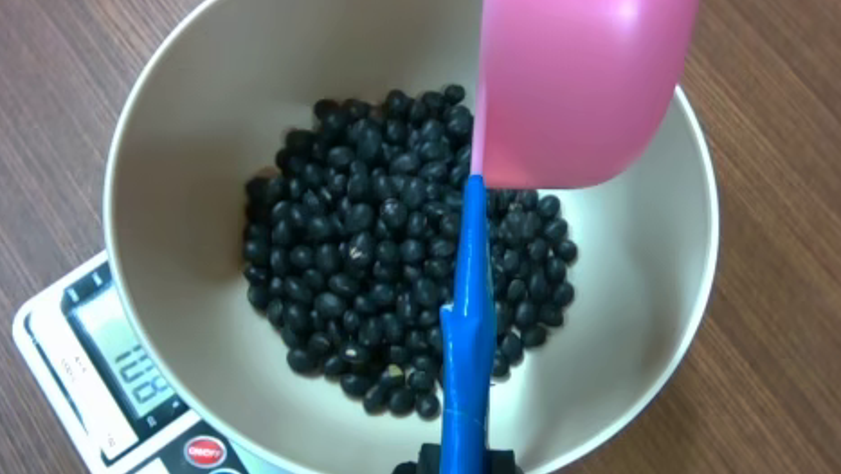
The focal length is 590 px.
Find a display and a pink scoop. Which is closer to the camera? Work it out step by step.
Display: at (146, 390), depth ≈ 21.9 cm
Pink scoop: at (586, 29), depth ≈ 10.7 cm
Depths: 10.7 < 21.9
Closer to the camera: pink scoop
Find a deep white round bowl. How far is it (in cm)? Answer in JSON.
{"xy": [330, 26], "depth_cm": 19.9}
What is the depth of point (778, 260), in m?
0.279
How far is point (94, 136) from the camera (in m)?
0.262
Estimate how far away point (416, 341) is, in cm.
20.0
